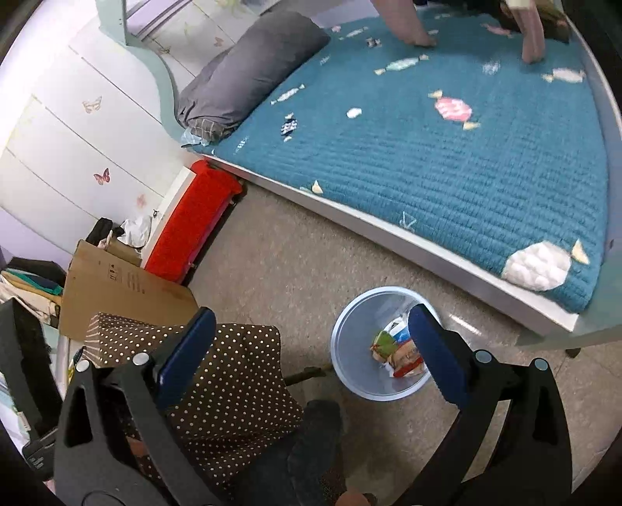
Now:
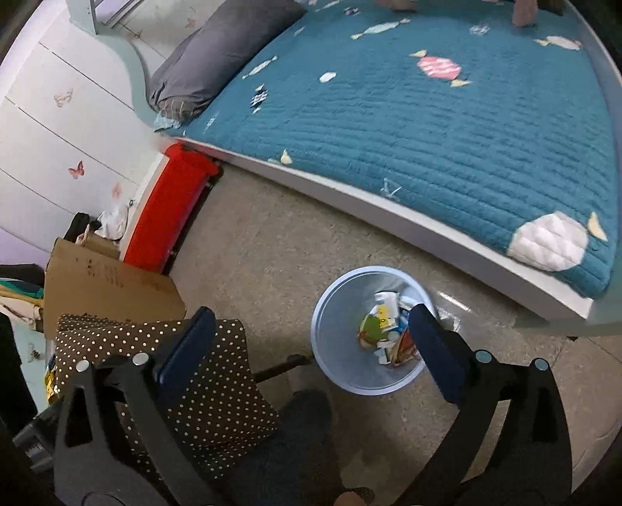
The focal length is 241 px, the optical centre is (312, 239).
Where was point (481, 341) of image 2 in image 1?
hidden
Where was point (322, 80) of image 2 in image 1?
[348, 115]
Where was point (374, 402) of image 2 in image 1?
[383, 410]
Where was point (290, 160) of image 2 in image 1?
[321, 190]
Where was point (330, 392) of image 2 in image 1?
[342, 403]
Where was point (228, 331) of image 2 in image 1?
[266, 335]
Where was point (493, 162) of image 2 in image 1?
[492, 200]
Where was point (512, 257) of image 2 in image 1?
[506, 279]
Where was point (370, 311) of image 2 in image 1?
[384, 328]
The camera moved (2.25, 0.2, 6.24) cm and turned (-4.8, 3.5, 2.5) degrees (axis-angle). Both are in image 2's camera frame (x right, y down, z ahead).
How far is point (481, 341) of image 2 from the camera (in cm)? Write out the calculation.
Same point in image 1: hidden, so can't triangulate
Depth by eye: about 47.8 cm
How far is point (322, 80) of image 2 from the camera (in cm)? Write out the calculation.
Same point in image 1: (348, 115)
Lens distortion: too large to triangulate
Depth by eye: about 46.8 cm
